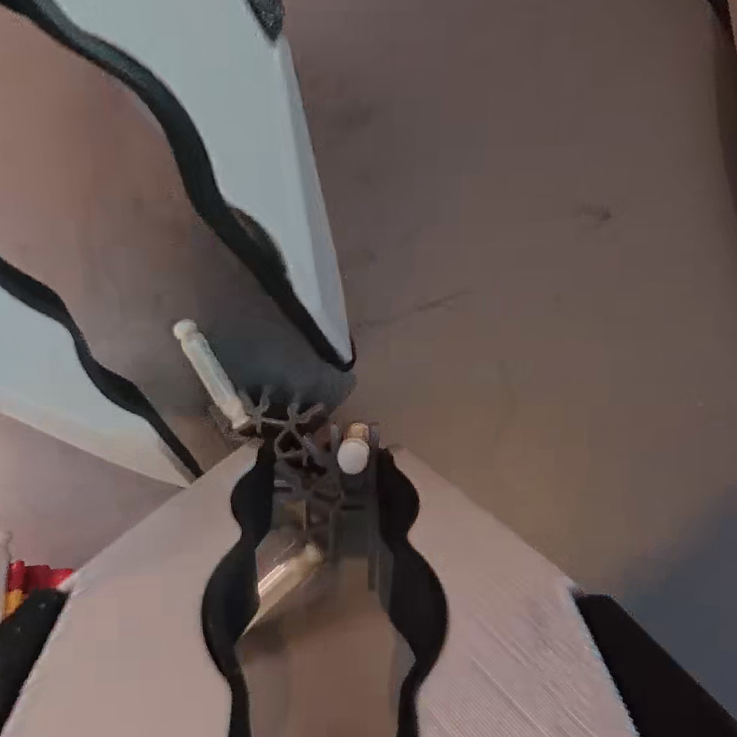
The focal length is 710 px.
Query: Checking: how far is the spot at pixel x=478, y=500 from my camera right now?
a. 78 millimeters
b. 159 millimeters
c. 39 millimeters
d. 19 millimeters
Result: b
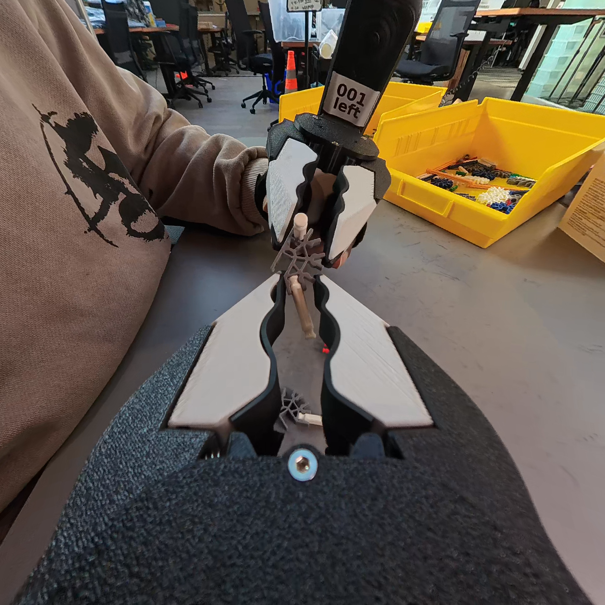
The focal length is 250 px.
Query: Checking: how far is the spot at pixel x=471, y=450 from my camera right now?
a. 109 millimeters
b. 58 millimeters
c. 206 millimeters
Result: b
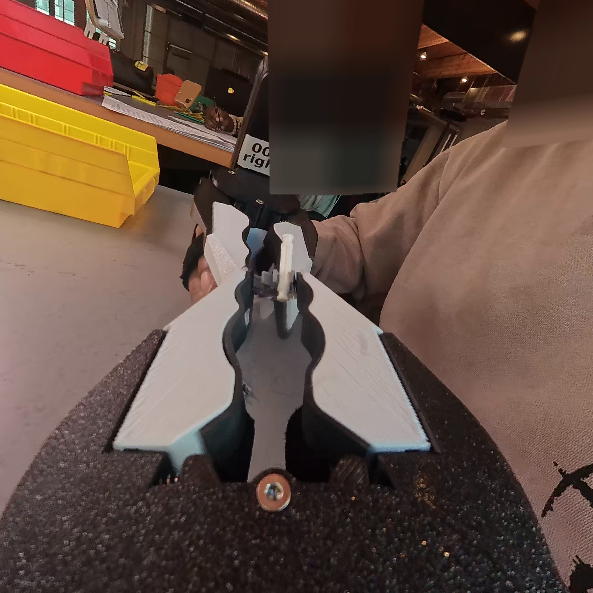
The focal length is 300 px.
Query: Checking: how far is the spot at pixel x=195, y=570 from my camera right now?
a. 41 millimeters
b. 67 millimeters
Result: a
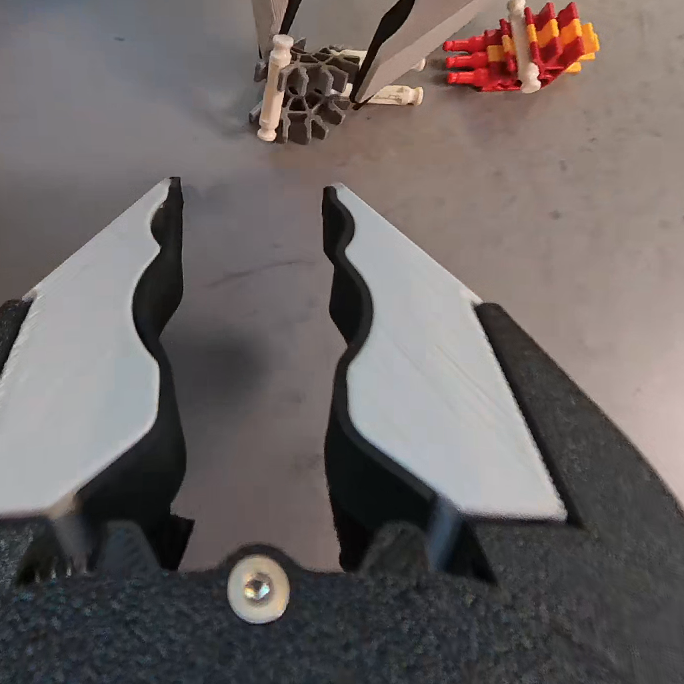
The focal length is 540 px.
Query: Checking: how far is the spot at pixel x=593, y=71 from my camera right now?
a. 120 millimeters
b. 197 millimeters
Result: b
